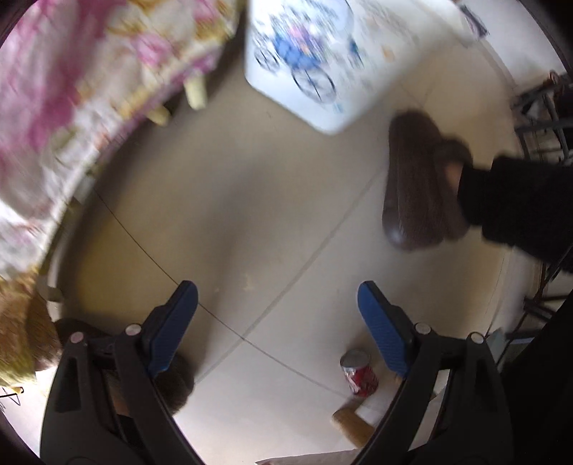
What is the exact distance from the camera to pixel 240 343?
28.1cm

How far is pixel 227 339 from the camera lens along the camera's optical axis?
27.8cm

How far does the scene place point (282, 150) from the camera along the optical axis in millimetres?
300

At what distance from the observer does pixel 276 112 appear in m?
0.30

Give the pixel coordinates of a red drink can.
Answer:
(359, 373)

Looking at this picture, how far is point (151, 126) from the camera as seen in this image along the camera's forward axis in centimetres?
25.9

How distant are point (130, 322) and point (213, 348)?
129 mm

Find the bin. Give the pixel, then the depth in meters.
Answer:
[312, 61], 0.161 meters

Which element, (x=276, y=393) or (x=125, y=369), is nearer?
(x=125, y=369)

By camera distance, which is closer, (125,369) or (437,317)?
(125,369)

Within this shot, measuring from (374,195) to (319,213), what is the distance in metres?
0.11

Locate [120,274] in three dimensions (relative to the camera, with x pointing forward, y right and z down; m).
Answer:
(0.245, -0.219, 0.069)

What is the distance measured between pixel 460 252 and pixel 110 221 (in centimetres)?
68.5

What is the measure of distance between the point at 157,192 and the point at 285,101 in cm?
20.6

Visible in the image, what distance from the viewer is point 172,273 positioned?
0.865 feet

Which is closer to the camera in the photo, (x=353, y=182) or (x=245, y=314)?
(x=245, y=314)

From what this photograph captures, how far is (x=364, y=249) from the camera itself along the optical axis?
32.7 cm

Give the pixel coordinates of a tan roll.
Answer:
[353, 426]

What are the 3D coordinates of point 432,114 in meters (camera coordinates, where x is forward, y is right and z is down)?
(0.387, 0.379, -0.271)

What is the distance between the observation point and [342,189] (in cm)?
32.0
